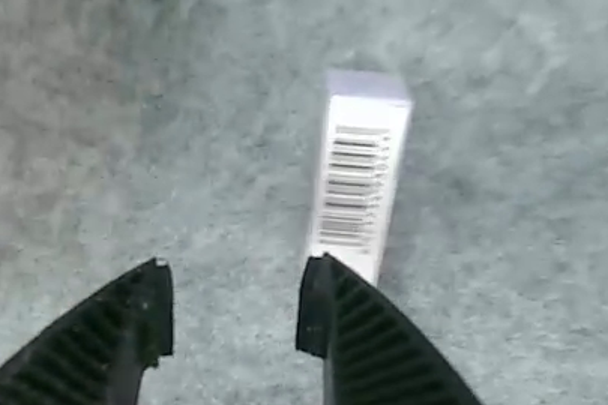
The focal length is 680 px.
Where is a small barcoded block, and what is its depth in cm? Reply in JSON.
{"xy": [361, 165], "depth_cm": 13.6}
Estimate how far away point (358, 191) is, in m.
0.140
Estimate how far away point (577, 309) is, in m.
0.167
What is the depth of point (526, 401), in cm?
18.3
